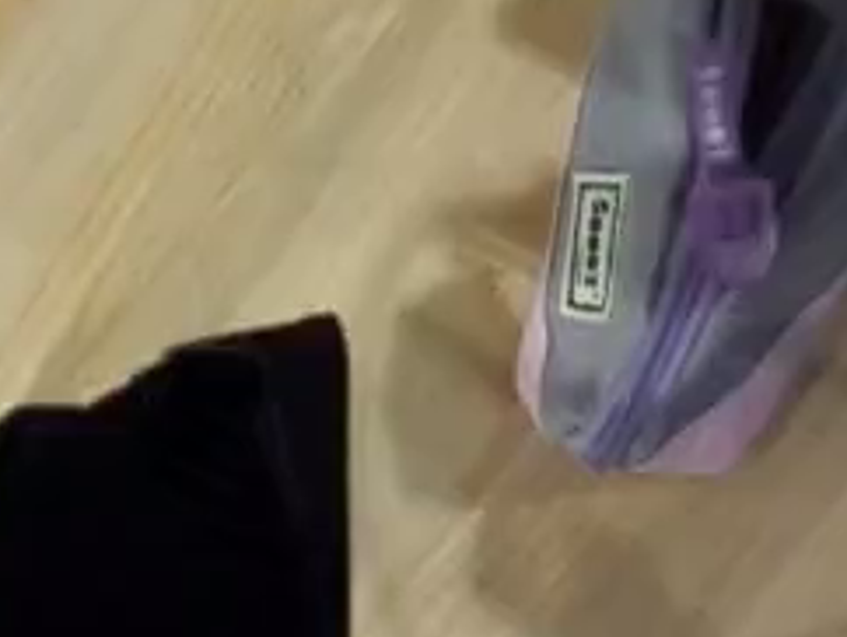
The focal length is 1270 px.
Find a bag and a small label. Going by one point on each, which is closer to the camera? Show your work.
Bag: at (757, 106), depth ≈ 29.0 cm
Small label: at (596, 190), depth ≈ 32.5 cm
Compare the depths: 29.0 < 32.5
Answer: bag
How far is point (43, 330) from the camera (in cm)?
44.3
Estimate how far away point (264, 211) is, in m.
0.42
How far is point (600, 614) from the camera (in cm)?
38.8
